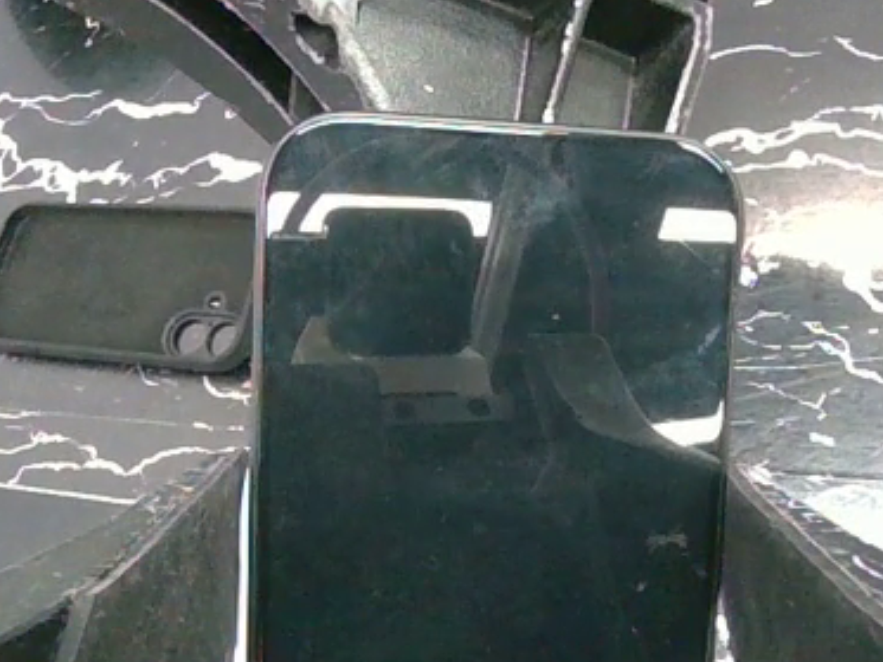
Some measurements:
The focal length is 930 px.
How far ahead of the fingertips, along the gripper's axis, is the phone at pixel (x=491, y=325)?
The phone at pixel (x=491, y=325): 1.0 cm.

